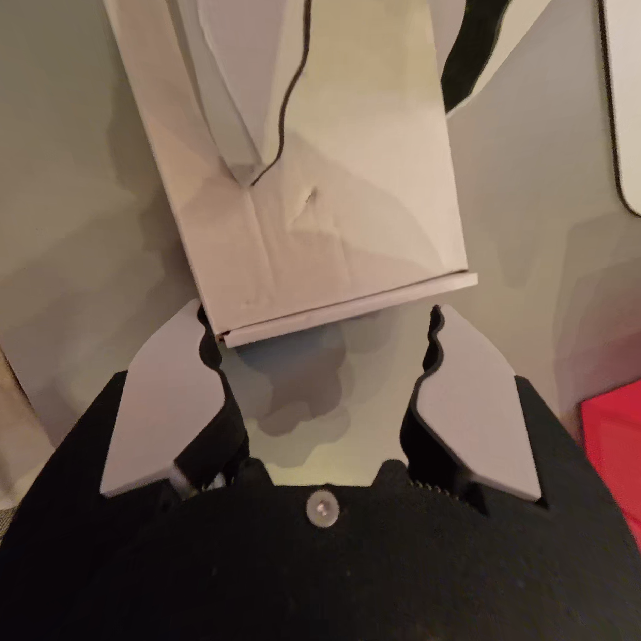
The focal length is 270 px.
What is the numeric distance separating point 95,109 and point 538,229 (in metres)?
0.26

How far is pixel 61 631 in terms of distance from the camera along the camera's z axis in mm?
37

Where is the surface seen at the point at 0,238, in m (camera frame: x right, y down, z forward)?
(-0.151, -0.039, 0.130)

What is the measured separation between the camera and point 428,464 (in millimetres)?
69

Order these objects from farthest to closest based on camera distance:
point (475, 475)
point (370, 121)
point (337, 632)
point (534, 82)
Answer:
point (534, 82) > point (370, 121) > point (475, 475) > point (337, 632)

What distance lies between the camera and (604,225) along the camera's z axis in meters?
0.18

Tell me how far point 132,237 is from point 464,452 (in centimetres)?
16.6

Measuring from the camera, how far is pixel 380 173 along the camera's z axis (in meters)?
0.10

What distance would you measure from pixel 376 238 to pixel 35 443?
0.783 ft

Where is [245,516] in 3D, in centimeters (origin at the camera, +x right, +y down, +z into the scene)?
(-1.3, 3.4, 4.8)

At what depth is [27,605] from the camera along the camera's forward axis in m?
0.04

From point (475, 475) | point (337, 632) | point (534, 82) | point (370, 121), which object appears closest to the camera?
point (337, 632)

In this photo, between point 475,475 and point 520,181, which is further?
point 520,181

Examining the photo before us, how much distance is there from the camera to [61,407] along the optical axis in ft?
0.47

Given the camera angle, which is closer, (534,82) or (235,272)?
(235,272)

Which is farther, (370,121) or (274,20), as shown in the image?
(370,121)

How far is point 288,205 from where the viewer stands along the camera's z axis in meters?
0.10

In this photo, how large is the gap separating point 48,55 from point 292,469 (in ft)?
0.79

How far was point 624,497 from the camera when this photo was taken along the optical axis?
172 mm

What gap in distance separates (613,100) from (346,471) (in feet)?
0.94

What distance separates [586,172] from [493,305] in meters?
0.10

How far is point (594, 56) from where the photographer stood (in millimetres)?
167

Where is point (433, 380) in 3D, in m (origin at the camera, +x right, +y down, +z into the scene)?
(0.034, 0.018, 0.081)
